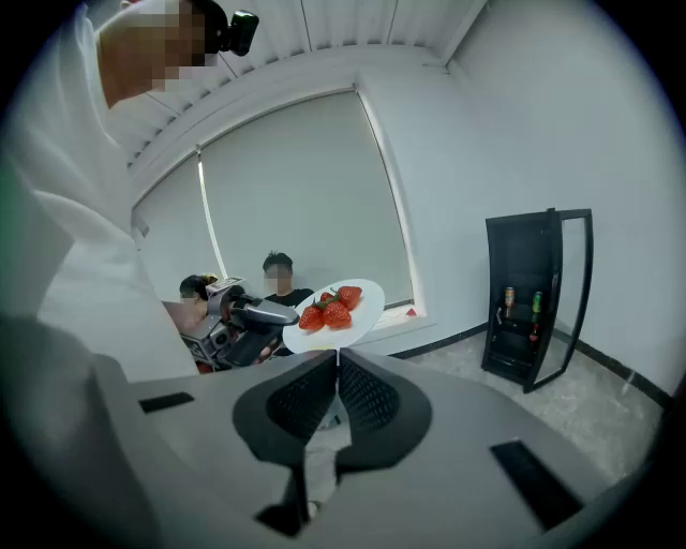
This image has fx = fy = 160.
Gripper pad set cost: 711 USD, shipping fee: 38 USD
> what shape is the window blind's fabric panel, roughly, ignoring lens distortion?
It's roughly rectangular.
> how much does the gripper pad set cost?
The gripper pad set costs 711 USD.
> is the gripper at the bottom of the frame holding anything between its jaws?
No, its jaws look closed with nothing held between them.
> How far into the scene is the plate @ (371, 308), counting from the camera in meters?
0.188 m
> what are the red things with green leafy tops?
They're strawberries.
